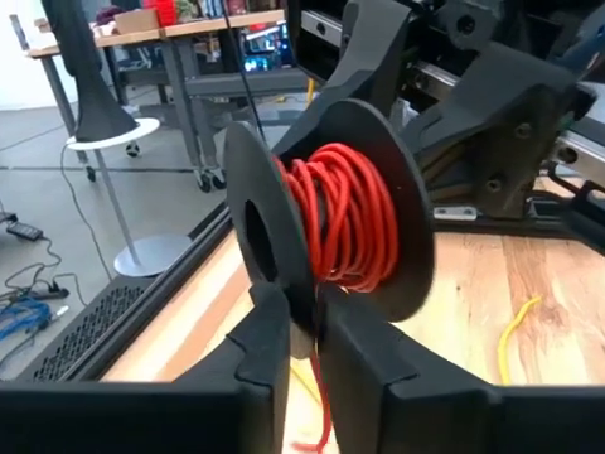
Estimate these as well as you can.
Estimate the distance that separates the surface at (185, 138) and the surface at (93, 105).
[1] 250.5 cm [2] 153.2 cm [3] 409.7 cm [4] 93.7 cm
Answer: [4]
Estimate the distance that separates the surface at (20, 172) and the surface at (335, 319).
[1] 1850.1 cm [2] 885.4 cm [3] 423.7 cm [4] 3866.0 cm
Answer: [3]
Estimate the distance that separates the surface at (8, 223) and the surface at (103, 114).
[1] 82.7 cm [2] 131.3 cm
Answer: [2]
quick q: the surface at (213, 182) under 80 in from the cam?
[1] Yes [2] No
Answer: [2]
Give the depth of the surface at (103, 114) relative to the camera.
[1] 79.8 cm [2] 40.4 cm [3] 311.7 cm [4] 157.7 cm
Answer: [4]
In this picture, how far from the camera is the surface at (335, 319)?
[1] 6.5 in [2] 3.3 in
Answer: [2]
